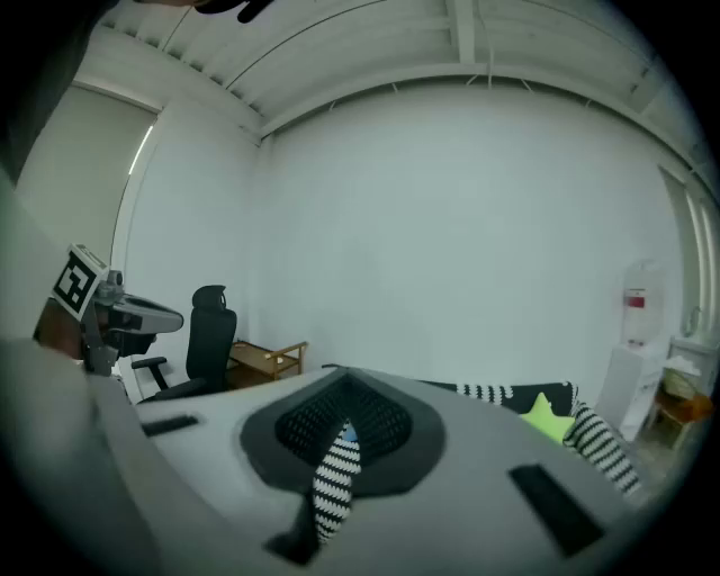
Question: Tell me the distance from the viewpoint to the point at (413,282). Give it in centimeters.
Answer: approx. 89.1 centimeters

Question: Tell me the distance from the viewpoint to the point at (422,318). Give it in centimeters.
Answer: approx. 86.4 centimeters

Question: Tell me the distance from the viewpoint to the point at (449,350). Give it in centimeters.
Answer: approx. 79.9 centimeters

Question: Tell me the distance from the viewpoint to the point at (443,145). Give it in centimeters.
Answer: approx. 82.4 centimeters

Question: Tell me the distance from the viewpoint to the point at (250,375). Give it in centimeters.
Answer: approx. 116.0 centimeters

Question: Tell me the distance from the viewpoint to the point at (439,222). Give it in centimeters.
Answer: approx. 84.4 centimeters

